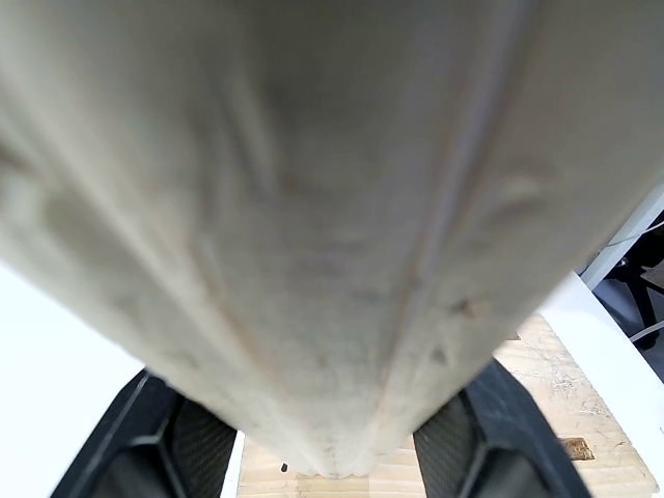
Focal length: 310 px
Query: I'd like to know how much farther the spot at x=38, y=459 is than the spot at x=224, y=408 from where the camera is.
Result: Around 12.7 cm
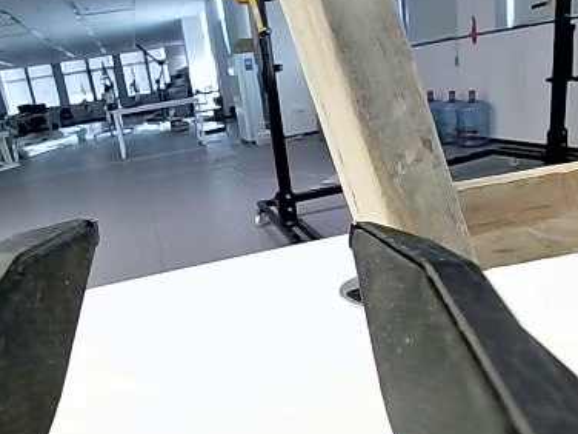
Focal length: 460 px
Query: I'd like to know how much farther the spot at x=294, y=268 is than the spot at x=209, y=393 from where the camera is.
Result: Around 16.3 cm
